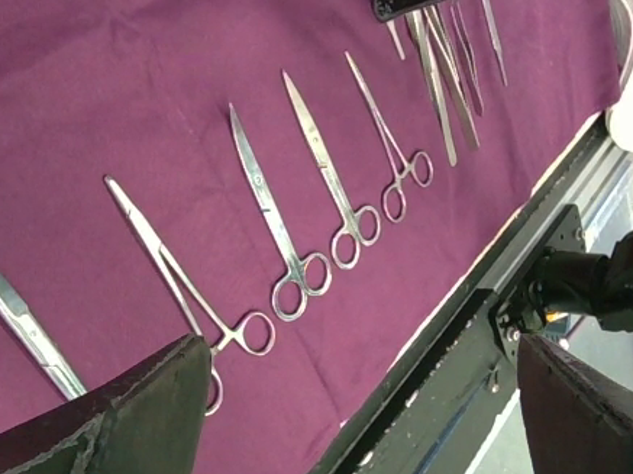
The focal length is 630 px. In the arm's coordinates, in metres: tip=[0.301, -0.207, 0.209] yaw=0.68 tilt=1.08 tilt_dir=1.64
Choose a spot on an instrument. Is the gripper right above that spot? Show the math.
Instrument: at (3, 296)
Spot straight below the gripper: (43, 288)
Offset right in the image ~ -0.017 m
Offset up in the image ~ -0.002 m
Image right, in the arm's axes = (cos(yaw), sin(yaw)) = (cos(0.68), sin(0.68)) = (0.778, 0.629)
Image up, in the arm's axes = (-sin(yaw), cos(yaw)) = (-0.629, 0.778)
Move = offset right * image right + offset up * image up = -0.017 * (0.778, 0.629) + (-0.002) * (-0.629, 0.778) = (-0.012, -0.012) m
Goal = tip + move = (0.301, -0.207) + (-0.012, -0.012) = (0.289, -0.219) m
Distance to move = sqrt((-0.012)**2 + (-0.012)**2) = 0.017 m
Lined up (within 0.02 m)? 0.017 < 0.02, so yes
